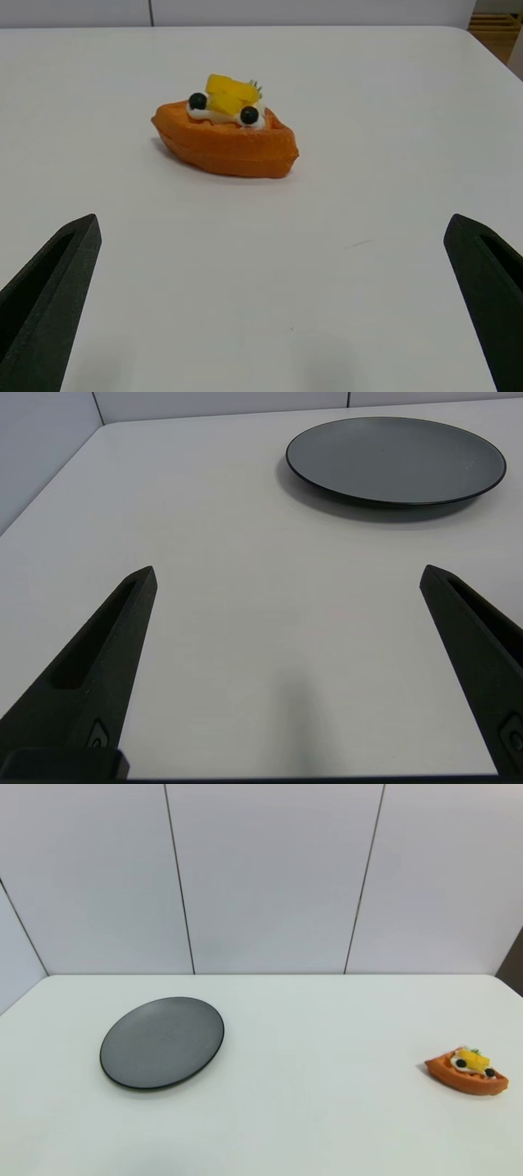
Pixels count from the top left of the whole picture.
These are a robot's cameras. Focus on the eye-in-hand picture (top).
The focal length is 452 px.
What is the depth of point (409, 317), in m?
0.215
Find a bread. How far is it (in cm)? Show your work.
Position in the image: (226, 129)
Edge pixels: (199, 92), (254, 177)
Size in the image = √((254 - 199)² + (177 - 92)²) = 101 px
True size ≈ 6.8 cm
Distance from the camera = focal length · true size / size in the image = 452 · 6.8 / 101 = 30.4 cm
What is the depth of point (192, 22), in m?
0.601
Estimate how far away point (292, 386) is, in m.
0.187
